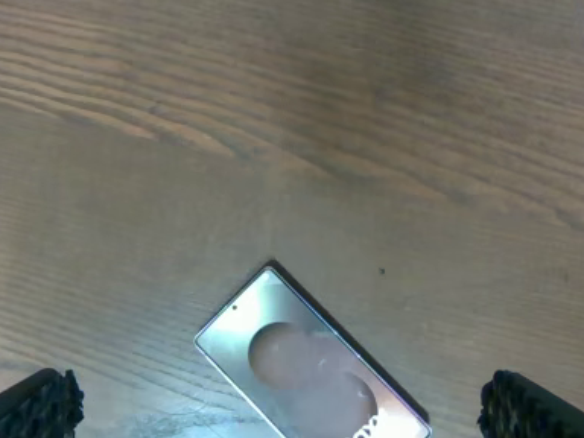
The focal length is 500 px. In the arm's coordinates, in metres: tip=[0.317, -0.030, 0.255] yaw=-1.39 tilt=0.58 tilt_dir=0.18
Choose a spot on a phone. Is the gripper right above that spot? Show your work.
Phone: at (276, 347)
Where the gripper would land: (281, 319)
Offset right in the image ~ -0.004 m
Offset up in the image ~ -0.020 m
Image right, in the arm's axes = (cos(yaw), sin(yaw)) = (cos(-1.39), sin(-1.39)) = (0.180, -0.984)
Image up, in the arm's axes = (-sin(yaw), cos(yaw)) = (0.984, 0.180)
Move = offset right * image right + offset up * image up = -0.004 * (0.180, -0.984) + (-0.020) * (0.984, 0.180) = (-0.020, 0.000) m
Goal = tip + move = (0.317, -0.030) + (-0.020, 0.000) = (0.297, -0.030) m
Distance to move = sqrt((-0.020)**2 + 0.000**2) = 0.02000 m
Lined up (within 0.02 m)? 0.02000 >= 0.02, so no
